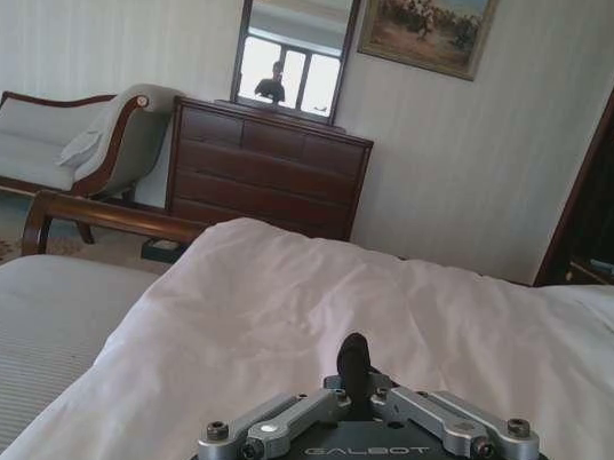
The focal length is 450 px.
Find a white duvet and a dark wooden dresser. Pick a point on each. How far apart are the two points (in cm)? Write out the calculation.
White duvet: pixel (249, 318), depth ~ 76.7 cm
Dark wooden dresser: pixel (282, 171), depth ~ 269.1 cm
Gap in the image plane ~ 72.7 cm
Depth gap = 269.1 - 76.7 = 192.4 cm
Total distance = sqrt(gap in the image plane**2 + depth gap**2) = sqrt(72.7**2 + 192.4**2) = 205.7 cm
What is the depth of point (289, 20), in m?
2.819
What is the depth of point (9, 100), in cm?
285.8
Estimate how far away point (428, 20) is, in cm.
287.7
